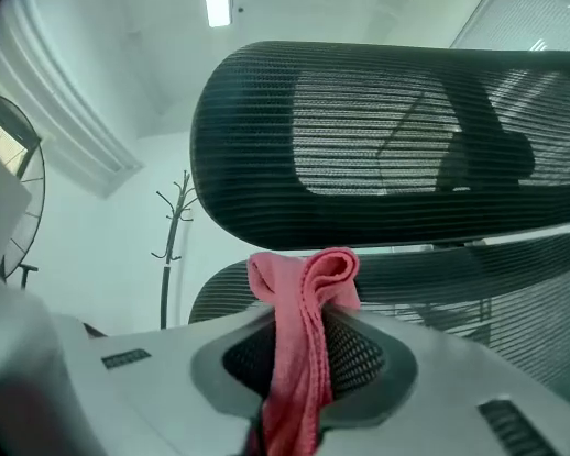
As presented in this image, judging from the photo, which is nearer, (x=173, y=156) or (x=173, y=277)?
(x=173, y=277)

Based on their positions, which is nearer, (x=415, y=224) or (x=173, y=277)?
(x=415, y=224)

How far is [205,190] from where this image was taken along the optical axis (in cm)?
8.6

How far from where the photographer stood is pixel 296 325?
0.083 meters

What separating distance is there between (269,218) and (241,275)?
0.298 feet

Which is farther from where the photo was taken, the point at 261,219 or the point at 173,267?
the point at 173,267

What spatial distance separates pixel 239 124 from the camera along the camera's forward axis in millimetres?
76

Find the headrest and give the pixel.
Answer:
(418, 141)

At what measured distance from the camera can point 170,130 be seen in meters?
1.843

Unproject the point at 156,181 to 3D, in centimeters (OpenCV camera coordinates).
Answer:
(-139.9, -48.2, 157.5)

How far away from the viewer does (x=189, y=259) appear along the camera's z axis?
1360mm

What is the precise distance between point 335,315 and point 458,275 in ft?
0.376

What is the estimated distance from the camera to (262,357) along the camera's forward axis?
80 millimetres

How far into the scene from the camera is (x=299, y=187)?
0.289ft

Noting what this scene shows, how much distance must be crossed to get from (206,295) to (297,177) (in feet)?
0.485

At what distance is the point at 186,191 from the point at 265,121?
1629 mm

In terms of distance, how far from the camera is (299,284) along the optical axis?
9.1 cm

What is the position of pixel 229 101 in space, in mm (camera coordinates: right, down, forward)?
(-30, -64, 72)
